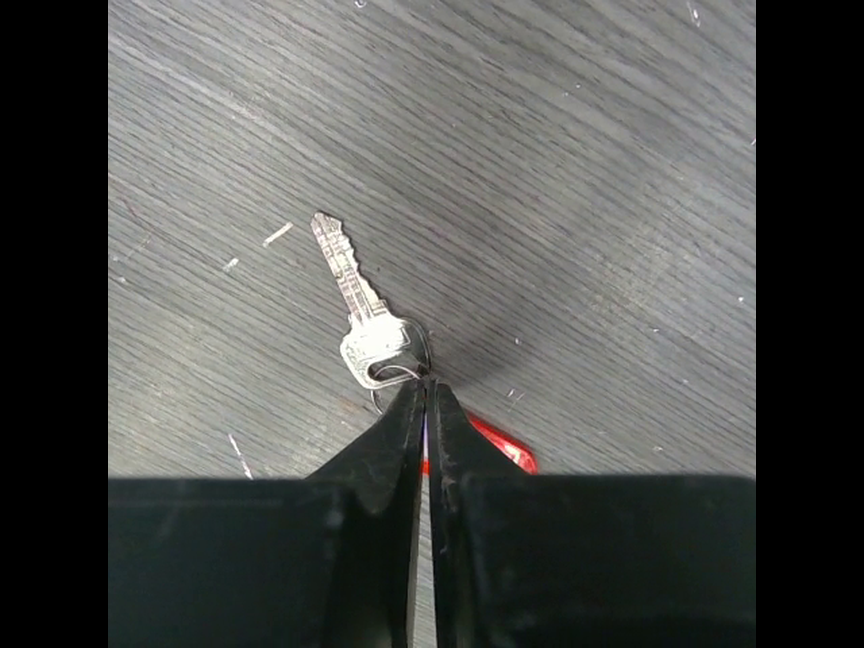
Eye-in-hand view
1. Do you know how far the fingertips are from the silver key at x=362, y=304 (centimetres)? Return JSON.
{"answer_cm": 3.0}
